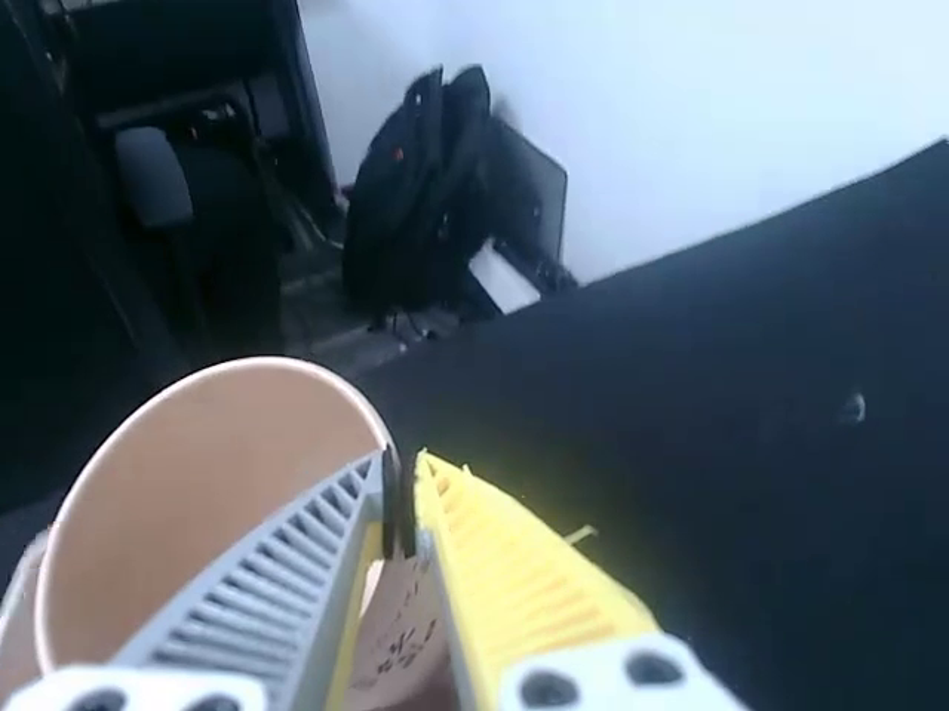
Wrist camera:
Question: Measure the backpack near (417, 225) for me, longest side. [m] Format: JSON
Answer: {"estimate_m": 0.52}

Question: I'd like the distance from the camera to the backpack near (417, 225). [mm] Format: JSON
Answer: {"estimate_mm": 1521}

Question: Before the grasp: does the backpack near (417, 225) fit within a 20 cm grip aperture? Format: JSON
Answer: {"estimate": false}

